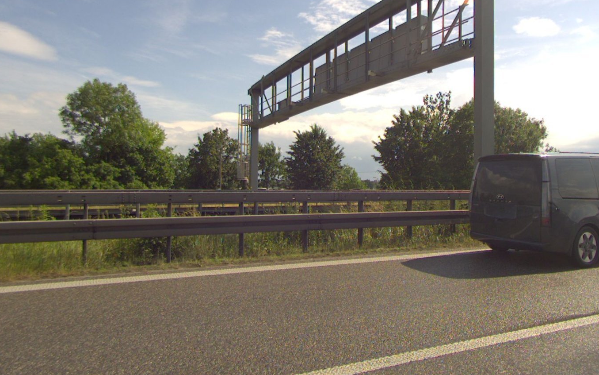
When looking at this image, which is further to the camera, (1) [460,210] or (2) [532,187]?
(1) [460,210]

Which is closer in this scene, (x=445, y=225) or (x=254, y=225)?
(x=254, y=225)

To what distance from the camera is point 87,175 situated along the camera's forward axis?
29.2 metres

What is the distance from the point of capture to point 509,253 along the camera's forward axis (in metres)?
8.34

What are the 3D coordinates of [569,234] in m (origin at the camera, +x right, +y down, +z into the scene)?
(4.60, 0.77, 7.35)

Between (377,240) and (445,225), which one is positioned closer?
(377,240)

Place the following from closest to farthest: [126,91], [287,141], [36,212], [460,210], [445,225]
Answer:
[36,212]
[460,210]
[445,225]
[126,91]
[287,141]

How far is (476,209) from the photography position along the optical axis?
7904 mm

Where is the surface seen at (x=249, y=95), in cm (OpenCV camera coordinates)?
(-350, -617, 3022)

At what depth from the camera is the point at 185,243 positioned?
8.19 m

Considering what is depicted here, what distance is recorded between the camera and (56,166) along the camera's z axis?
2940 centimetres

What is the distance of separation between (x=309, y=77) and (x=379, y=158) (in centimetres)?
2207

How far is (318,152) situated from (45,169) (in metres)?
23.9

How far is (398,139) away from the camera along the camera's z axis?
39735mm

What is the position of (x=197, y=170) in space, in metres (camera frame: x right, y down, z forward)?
(-10.56, -1.69, 45.59)

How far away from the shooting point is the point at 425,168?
40537 mm

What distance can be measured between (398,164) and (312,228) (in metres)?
33.6

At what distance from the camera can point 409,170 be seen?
42.6 metres

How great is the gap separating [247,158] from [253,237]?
2137 cm

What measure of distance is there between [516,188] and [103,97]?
30.1m

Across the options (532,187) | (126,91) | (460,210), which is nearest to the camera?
(532,187)

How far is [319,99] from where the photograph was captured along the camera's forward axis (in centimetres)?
2143

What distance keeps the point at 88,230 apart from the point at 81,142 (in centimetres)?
2652
